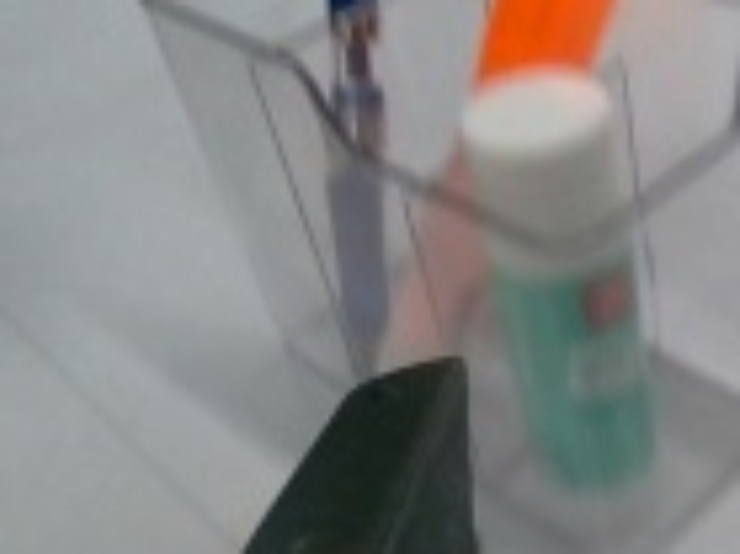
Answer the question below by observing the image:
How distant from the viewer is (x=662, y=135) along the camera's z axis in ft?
0.779

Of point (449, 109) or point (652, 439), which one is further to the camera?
point (449, 109)

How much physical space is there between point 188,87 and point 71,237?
0.431 ft

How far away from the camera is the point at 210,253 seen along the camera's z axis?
36.3 cm

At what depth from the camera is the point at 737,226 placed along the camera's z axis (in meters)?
0.206

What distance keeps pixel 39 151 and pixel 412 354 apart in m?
0.228

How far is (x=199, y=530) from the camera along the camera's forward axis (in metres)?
0.275

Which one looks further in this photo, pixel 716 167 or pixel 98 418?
pixel 98 418

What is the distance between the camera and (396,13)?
0.826 ft

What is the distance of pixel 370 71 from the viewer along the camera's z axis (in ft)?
0.829

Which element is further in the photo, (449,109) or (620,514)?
(449,109)

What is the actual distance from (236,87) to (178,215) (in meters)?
0.142

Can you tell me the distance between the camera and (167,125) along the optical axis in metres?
0.432

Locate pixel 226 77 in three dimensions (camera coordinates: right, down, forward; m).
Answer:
(-0.027, -0.039, 0.247)

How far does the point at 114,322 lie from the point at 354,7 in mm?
138

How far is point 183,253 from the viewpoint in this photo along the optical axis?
1.201ft

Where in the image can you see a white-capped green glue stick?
(561, 269)

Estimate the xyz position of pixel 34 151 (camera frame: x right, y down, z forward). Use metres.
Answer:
(-0.110, -0.041, 0.435)
